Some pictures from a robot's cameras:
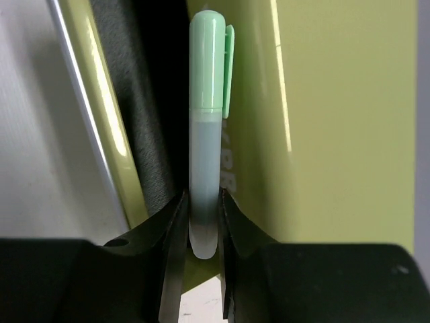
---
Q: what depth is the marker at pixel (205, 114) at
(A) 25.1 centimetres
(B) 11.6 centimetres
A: B
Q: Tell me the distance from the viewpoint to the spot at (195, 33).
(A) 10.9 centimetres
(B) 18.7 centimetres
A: A
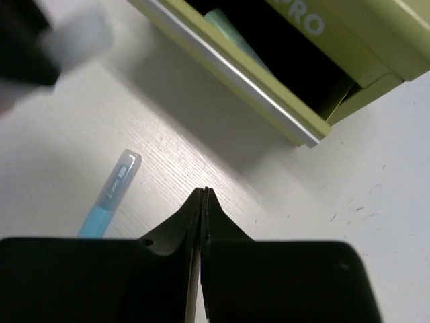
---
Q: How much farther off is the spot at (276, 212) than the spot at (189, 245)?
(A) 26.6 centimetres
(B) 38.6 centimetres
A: A
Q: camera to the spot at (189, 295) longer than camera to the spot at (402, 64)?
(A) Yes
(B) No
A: B
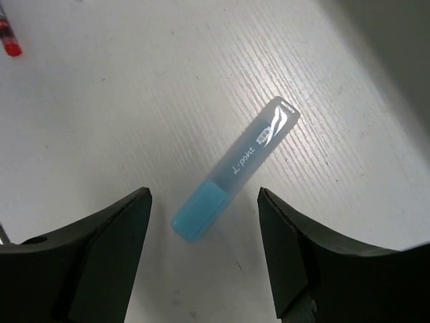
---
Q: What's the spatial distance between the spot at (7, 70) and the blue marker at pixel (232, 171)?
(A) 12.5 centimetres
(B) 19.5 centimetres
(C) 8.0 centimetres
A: B
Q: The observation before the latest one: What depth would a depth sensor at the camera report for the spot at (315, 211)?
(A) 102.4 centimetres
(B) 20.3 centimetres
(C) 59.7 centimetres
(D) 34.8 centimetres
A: D
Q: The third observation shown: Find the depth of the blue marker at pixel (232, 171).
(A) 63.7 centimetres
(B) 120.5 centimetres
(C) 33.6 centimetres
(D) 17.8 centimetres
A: D
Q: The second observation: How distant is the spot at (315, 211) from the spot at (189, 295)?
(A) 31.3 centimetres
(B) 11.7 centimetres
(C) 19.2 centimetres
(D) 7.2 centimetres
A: A
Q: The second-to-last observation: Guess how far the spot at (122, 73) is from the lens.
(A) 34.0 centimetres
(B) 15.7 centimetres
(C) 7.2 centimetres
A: A
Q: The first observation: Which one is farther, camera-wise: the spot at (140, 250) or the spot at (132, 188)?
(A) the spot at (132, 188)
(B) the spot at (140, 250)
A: A
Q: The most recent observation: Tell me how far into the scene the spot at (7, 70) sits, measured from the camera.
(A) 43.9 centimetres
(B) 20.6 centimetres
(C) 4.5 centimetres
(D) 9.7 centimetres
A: B
